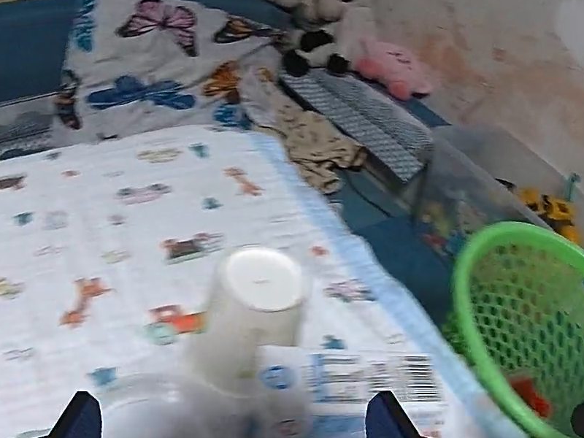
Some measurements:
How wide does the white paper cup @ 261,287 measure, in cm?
I'd put it at 5.5 centimetres.

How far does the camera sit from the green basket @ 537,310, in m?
I'd estimate 0.467 metres.

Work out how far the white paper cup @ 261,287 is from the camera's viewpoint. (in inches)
The camera is 9.8 inches from the white paper cup @ 261,287.

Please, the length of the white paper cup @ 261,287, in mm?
That's around 98 millimetres.

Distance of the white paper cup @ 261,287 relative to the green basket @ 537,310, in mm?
About 429 millimetres apart.

